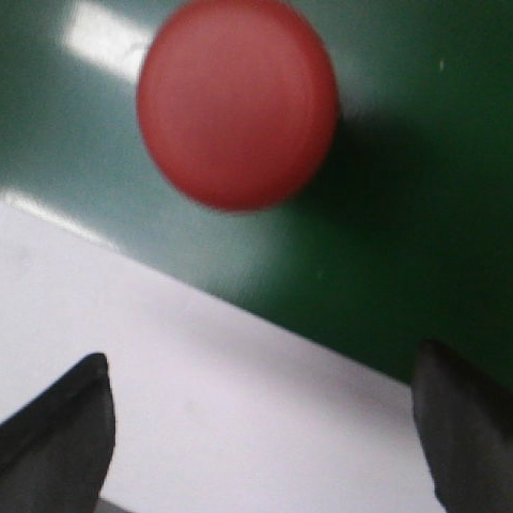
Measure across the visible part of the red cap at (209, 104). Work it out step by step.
True span ≈ 3.4 cm
Opposite edges: (137, 104), (337, 104)
Span in the image = 337 - 137 = 200 px
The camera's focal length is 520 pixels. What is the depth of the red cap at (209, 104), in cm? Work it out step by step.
Depth = focal length · true span / span in the image = 520 · 3.4 / 200 = 8.8 cm
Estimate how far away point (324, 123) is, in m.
0.088
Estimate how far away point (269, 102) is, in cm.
8.6
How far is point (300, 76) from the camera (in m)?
0.085
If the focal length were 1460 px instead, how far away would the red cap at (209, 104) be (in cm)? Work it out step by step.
Depth = focal length · true span / span in the image = 1460 · 3.4 / 200 = 24.8 cm
